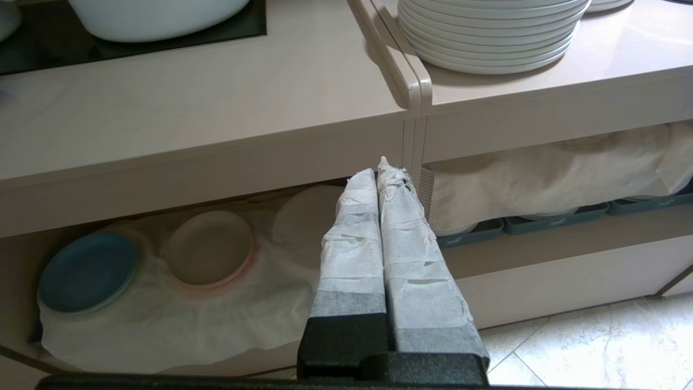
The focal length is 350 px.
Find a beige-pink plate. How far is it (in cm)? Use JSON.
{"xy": [209, 248], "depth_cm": 80.1}
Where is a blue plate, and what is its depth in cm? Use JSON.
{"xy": [86, 271], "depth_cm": 78.0}
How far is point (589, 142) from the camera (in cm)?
70.6
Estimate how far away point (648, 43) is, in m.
0.474
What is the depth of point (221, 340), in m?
0.766
